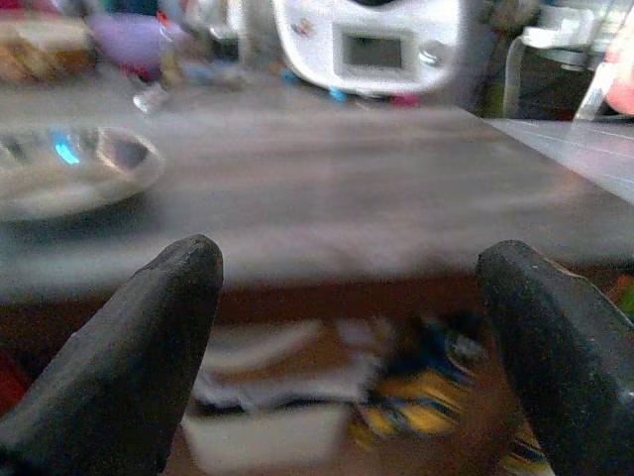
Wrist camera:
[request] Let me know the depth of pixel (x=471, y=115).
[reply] 567 mm.
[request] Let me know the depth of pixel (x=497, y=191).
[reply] 343 mm.
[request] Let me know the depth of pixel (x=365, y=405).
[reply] 861 mm.
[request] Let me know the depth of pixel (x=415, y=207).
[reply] 307 mm.
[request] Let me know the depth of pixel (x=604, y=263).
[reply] 291 mm.
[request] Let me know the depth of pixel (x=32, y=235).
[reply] 242 mm.
